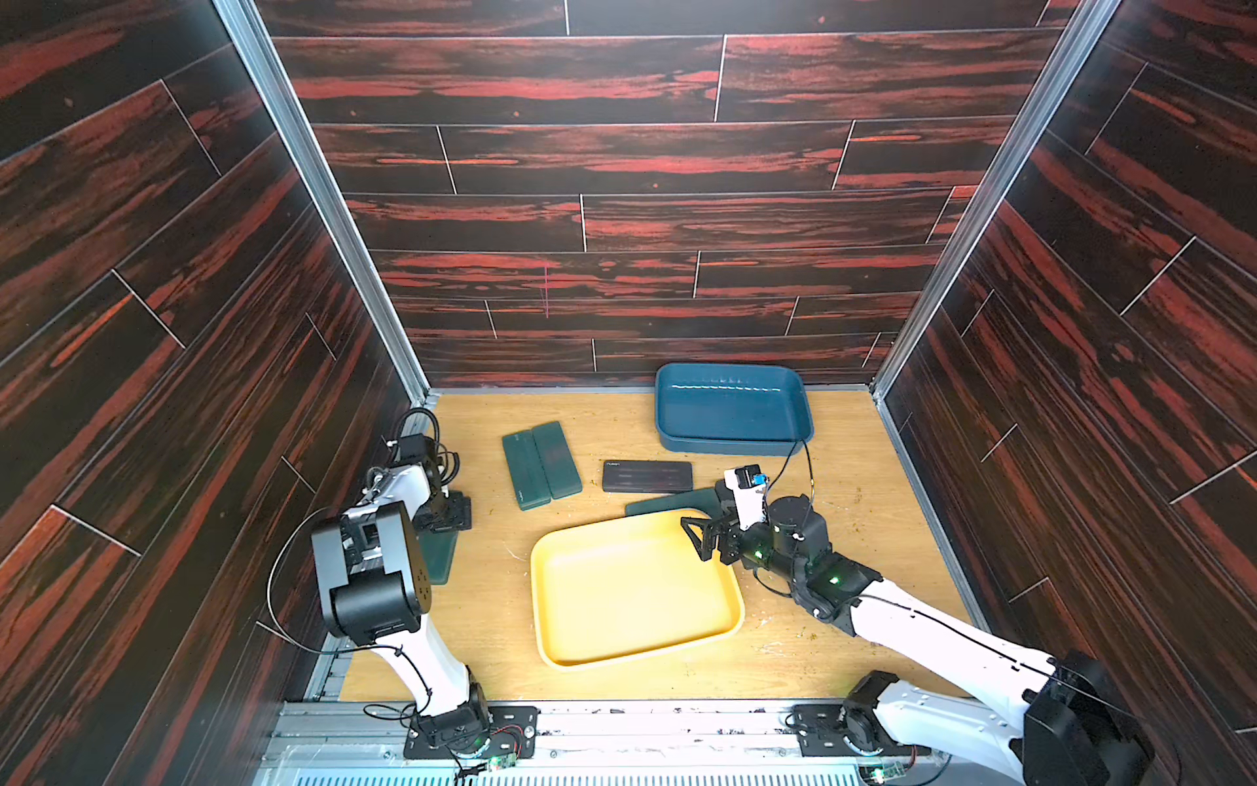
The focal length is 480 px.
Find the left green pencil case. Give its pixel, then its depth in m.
(528, 473), 1.044 m
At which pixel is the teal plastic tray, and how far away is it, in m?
(742, 411), 1.212 m
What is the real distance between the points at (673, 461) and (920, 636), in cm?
63.8
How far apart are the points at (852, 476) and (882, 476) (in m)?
0.07
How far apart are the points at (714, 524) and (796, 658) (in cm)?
31.9
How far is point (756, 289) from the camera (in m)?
1.03
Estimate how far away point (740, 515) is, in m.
0.71
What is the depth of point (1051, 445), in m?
0.75
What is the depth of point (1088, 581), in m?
0.70
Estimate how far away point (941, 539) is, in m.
1.02
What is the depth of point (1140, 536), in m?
0.62
